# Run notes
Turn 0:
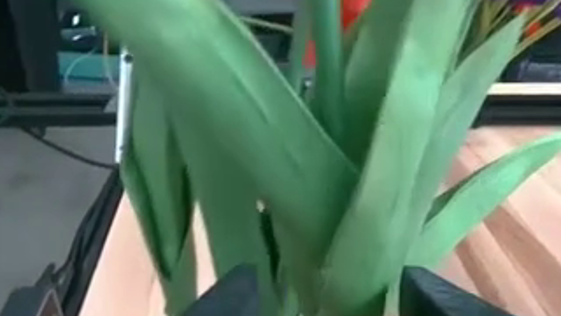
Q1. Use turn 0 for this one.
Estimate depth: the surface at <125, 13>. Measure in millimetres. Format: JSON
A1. {"value_mm": 91}

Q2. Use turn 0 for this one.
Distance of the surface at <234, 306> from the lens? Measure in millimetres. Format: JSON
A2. {"value_mm": 84}

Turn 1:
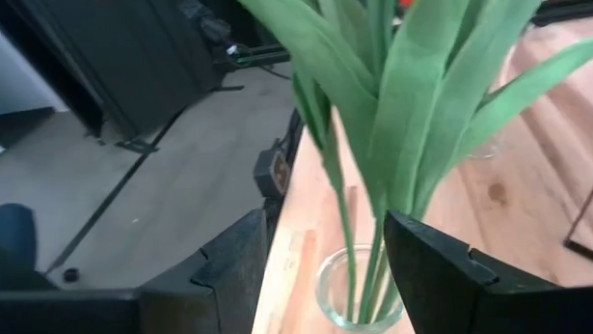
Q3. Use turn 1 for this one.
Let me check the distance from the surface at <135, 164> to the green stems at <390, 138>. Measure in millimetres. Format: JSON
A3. {"value_mm": 2299}

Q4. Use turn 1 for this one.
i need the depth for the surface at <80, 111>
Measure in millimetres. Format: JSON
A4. {"value_mm": 2387}

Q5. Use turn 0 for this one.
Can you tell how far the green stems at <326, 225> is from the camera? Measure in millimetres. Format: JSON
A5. {"value_mm": 107}

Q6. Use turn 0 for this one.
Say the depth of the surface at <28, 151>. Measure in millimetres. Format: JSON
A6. {"value_mm": 2546}

